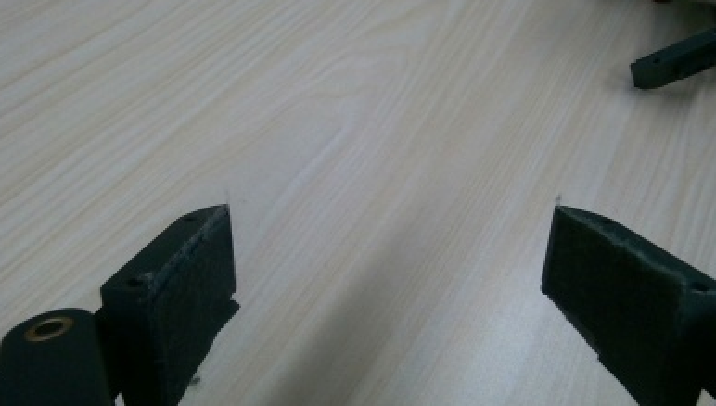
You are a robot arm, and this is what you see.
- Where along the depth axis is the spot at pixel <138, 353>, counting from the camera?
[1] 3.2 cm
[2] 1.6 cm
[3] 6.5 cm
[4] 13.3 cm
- [3] 6.5 cm
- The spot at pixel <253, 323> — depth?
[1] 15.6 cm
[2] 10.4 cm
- [1] 15.6 cm
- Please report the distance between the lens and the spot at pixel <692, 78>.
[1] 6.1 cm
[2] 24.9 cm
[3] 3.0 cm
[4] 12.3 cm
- [2] 24.9 cm
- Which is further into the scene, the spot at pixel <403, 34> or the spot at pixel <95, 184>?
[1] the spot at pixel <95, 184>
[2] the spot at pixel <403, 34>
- [2] the spot at pixel <403, 34>
